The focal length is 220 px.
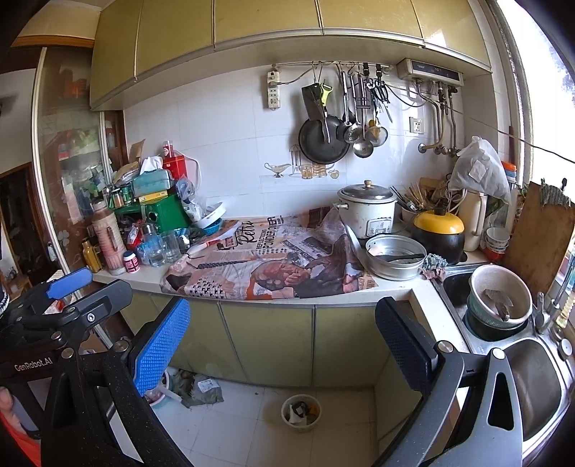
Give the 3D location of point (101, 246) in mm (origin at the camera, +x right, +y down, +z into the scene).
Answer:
(-764, 38, 710)

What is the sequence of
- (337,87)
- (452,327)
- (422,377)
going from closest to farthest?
(422,377) < (452,327) < (337,87)

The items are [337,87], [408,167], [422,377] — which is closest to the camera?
[422,377]

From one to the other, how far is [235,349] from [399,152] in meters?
1.17

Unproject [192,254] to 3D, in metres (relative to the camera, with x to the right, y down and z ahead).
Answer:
(-0.366, 0.073, 0.862)

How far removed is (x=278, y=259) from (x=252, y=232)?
30.0 cm

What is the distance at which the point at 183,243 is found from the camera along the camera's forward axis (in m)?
0.87

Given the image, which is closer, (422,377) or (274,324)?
(422,377)

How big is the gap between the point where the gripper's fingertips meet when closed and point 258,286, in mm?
559

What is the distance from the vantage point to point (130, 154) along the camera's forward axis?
3.435ft

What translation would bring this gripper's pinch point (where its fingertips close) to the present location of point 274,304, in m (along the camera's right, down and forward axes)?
(-0.023, 0.176, 0.552)

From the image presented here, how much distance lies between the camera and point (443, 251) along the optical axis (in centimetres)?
63.2

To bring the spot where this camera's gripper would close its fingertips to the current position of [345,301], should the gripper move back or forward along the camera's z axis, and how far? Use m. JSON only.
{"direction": "forward", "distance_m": 0.492}

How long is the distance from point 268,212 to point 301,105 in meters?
0.56

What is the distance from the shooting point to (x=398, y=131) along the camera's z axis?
2.830 ft

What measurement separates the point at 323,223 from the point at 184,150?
806 millimetres

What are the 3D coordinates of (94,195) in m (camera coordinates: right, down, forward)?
(-1.049, -0.233, 0.899)

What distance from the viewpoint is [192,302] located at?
73.4cm

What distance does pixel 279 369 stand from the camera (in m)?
0.86

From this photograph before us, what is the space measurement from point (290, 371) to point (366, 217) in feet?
2.40

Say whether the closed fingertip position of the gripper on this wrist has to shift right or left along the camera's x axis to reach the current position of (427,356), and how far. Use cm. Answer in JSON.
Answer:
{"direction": "right", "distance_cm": 5.6}

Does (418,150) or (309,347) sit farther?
(418,150)

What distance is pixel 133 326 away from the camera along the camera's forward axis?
91.8 cm

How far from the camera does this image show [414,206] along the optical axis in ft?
2.75

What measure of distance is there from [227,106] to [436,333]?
1193 mm

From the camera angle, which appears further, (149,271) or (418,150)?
(418,150)

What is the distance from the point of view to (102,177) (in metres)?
0.94
